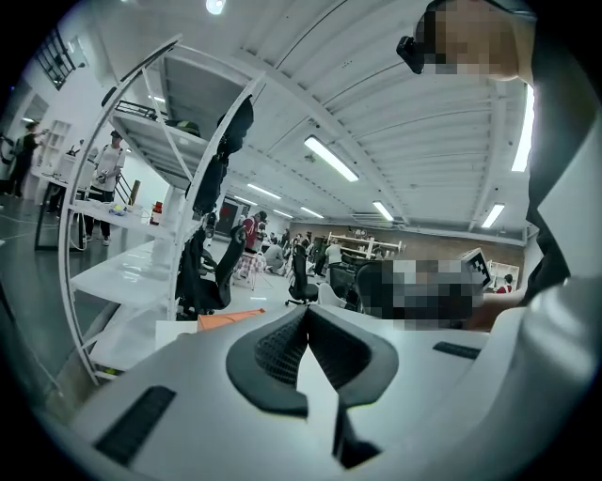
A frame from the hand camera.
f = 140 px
Which lies at the greater depth: the point at (283, 172) or the point at (220, 177)?
Answer: It's the point at (283, 172).
Distance of the point at (402, 218) from the lens?
Answer: 3.78 meters, roughly.
Identify the one closer to the camera: the point at (224, 210) or the point at (346, 275).
Answer: I'd say the point at (346, 275).
Give me the range from the camera to the point at (373, 224).
Answer: Approximately 4.59 meters.
Along the viewing direction, how far away is the point at (297, 281)?
Answer: The depth is 2.10 meters.
